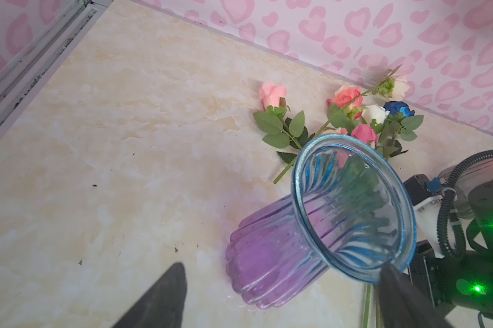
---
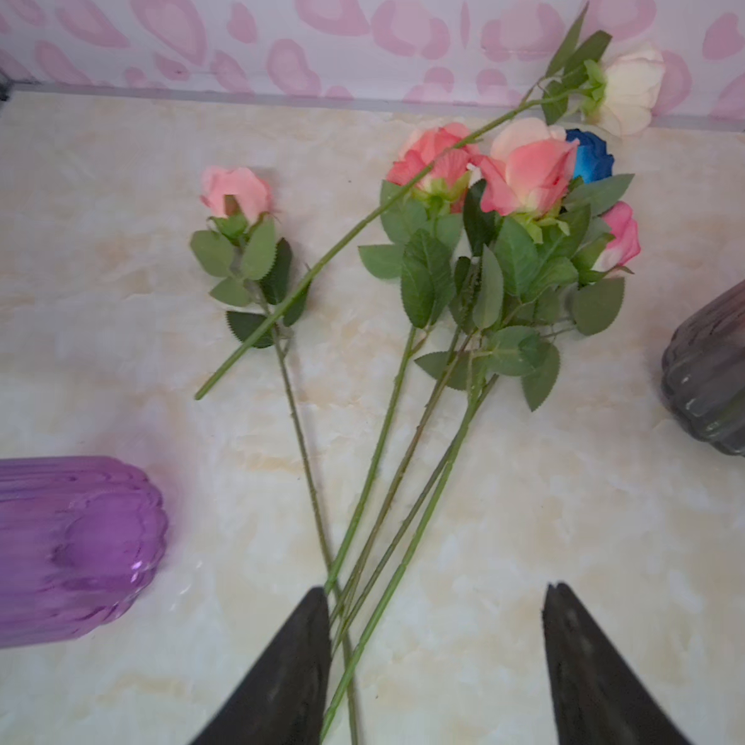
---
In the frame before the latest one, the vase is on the right.
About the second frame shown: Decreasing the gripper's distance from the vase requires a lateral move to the left.
